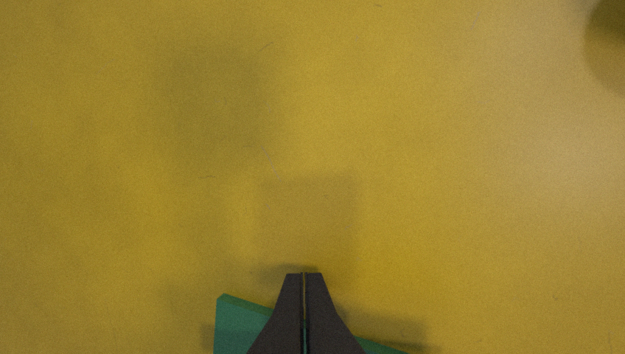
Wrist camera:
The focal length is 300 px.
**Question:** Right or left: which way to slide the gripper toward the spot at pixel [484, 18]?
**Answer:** Right, I think.

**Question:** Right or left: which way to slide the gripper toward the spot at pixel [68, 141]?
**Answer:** Left, I think.

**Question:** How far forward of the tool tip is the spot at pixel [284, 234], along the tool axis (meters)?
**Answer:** 0.013 m or so.

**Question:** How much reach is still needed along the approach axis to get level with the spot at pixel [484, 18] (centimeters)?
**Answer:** 1.4 cm from the fingertips.

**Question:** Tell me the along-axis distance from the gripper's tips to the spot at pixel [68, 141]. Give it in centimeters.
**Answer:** I'd say 6.9 cm.

